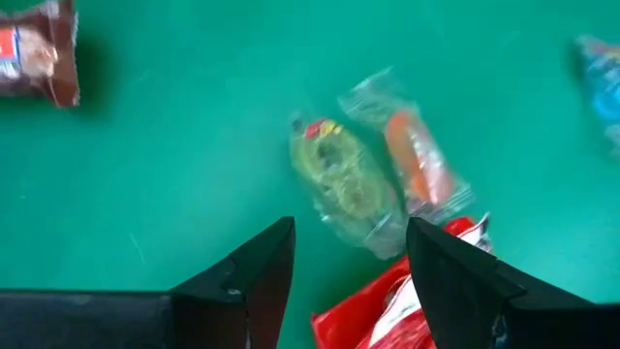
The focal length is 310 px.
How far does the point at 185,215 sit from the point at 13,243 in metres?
0.07

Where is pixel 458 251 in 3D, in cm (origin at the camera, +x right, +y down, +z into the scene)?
(3.6, 1.8, 7.7)

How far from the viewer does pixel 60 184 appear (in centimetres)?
12.8

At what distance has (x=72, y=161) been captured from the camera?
131 millimetres

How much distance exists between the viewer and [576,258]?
0.513 ft

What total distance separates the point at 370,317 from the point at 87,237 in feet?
0.39

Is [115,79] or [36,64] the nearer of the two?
[36,64]

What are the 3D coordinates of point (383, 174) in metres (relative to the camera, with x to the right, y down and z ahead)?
(0.032, -0.002, 0.143)

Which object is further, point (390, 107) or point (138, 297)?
point (390, 107)

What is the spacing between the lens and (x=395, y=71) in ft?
0.53

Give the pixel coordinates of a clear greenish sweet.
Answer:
[345,184]

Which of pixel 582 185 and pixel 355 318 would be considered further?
pixel 582 185

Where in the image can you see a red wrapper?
(407,290)

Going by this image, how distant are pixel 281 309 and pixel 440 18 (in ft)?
0.56

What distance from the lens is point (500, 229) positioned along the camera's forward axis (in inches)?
6.03

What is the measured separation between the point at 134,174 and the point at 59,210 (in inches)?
1.24

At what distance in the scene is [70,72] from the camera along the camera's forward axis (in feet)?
0.41

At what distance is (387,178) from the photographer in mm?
143

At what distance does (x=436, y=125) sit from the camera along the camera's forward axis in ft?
0.52
